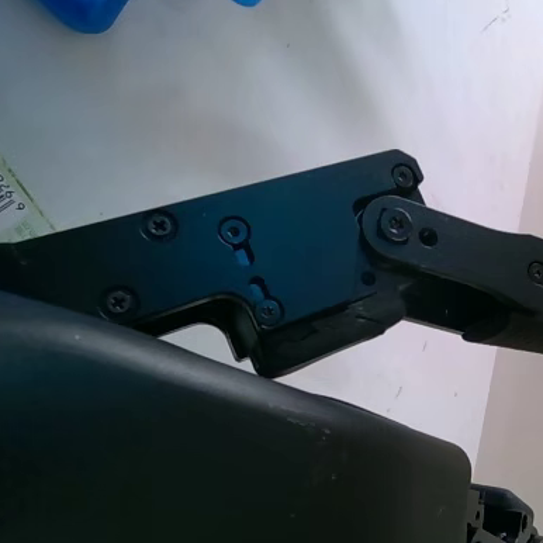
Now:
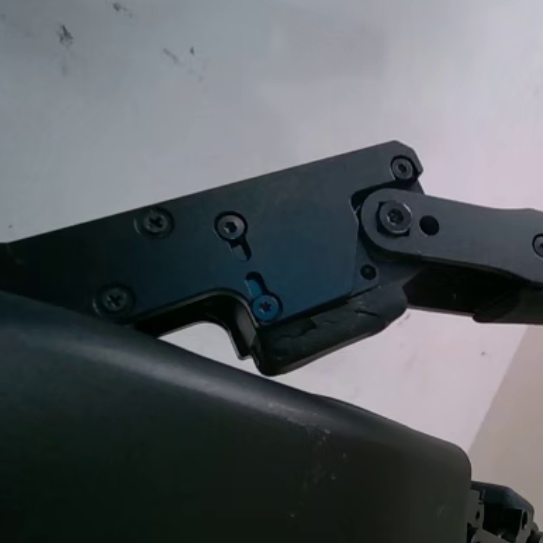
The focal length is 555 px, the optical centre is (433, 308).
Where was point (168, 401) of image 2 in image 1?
on the gripper
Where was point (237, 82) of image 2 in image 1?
hidden
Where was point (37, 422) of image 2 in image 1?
on the gripper
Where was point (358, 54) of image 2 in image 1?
hidden
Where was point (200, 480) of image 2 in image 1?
on the gripper
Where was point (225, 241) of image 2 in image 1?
on the gripper
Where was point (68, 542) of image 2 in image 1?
on the gripper
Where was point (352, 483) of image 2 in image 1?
on the gripper
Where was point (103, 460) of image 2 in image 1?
on the gripper
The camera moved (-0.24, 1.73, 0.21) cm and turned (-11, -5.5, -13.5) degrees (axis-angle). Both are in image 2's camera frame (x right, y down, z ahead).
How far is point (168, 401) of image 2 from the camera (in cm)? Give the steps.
Match in image 1: it moves with the camera, so can't triangulate
Depth by eye ≈ 5.5 cm
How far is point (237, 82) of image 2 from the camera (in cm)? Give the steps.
Match in image 1: hidden, so can't triangulate
Depth by eye ≈ 20.3 cm
